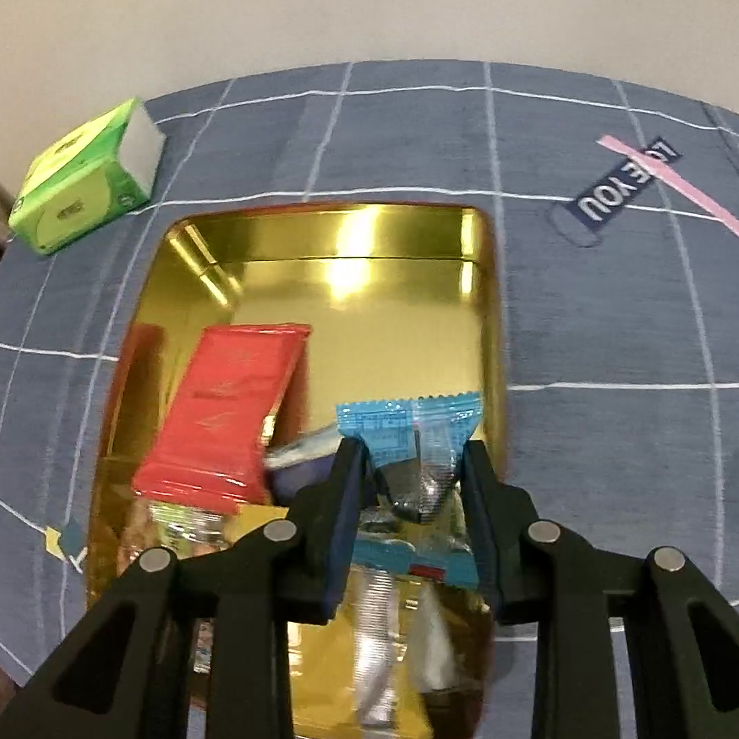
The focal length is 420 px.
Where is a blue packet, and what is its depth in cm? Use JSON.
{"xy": [416, 438], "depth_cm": 11.5}
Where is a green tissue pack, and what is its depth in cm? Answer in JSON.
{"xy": [96, 173], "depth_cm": 22.7}
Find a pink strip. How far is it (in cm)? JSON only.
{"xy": [651, 163], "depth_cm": 26.0}
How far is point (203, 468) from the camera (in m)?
0.147
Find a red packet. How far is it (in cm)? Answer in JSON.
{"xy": [241, 389], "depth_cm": 17.8}
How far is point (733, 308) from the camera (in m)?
0.210
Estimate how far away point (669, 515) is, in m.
0.168
